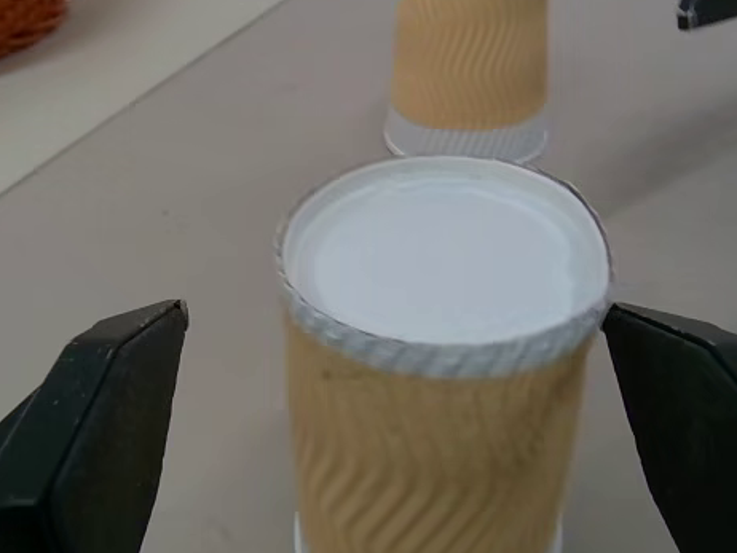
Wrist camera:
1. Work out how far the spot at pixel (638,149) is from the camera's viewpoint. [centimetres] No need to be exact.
27 centimetres
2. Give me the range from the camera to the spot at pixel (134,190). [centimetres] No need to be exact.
26 centimetres
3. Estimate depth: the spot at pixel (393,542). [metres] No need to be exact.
0.10 metres
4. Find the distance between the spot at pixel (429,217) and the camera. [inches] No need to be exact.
4 inches
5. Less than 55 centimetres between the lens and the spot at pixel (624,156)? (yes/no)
yes
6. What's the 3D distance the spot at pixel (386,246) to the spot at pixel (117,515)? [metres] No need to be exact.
0.06 metres
